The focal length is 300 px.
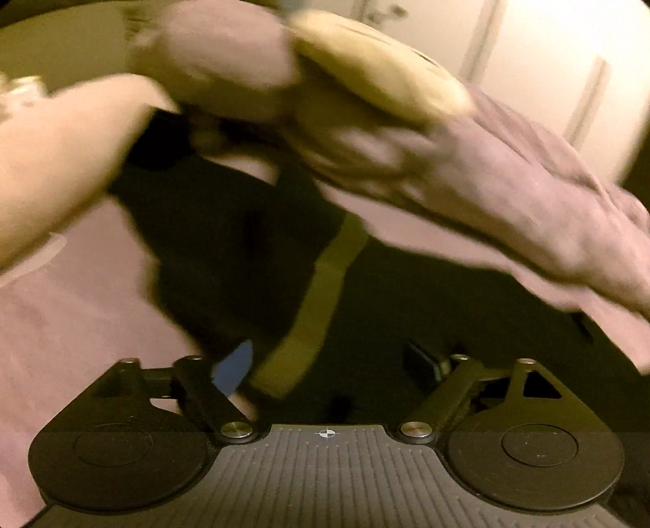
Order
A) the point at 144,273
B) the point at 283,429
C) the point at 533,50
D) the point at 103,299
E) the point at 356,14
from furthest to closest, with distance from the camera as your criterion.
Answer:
the point at 356,14 → the point at 533,50 → the point at 144,273 → the point at 103,299 → the point at 283,429

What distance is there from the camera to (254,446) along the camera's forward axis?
5.6cm

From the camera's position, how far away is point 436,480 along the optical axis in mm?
45

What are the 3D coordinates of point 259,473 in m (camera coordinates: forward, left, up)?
(0.048, 0.014, -0.040)

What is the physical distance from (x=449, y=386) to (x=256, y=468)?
0.059 meters

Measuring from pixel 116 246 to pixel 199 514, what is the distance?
10.35 inches

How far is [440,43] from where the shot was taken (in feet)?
4.728

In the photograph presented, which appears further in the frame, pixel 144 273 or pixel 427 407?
pixel 144 273

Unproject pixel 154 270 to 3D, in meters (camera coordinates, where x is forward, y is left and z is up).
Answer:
(0.215, 0.141, -0.002)

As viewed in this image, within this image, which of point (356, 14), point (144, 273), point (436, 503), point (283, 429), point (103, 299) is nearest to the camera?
point (436, 503)

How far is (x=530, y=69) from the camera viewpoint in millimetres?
1247

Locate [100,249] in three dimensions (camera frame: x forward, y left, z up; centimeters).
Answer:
(21.6, 20.6, 1.7)

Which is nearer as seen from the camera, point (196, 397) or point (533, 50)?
point (196, 397)

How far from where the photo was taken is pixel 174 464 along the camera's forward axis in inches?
1.78

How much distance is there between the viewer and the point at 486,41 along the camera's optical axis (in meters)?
1.288

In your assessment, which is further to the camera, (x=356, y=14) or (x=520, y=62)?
(x=356, y=14)

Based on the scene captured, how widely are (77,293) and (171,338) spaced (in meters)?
0.097

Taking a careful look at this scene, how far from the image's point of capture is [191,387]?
0.078 meters

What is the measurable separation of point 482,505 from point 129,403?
0.272 ft

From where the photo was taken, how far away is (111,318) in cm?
17.9

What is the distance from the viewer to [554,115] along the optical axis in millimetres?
1325

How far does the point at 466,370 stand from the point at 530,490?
5.4cm
